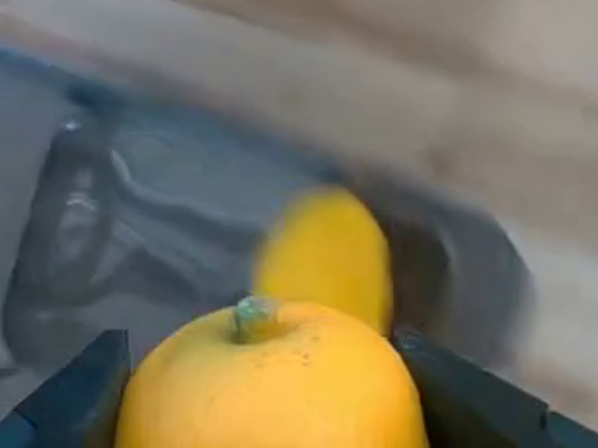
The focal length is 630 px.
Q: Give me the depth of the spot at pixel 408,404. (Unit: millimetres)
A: The spot at pixel 408,404 is at a depth of 84 mm.
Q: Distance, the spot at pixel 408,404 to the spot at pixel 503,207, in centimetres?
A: The spot at pixel 503,207 lies at a distance from the spot at pixel 408,404 of about 17.0 cm.
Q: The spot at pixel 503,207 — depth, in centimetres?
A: The z-distance from the camera to the spot at pixel 503,207 is 24.1 cm.
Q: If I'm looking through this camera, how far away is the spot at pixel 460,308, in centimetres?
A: Measured from the camera, the spot at pixel 460,308 is 24.5 cm away.
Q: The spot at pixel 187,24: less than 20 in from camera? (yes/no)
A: yes
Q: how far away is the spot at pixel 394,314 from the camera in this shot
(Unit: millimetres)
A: The distance between the lens and the spot at pixel 394,314 is 249 mm.
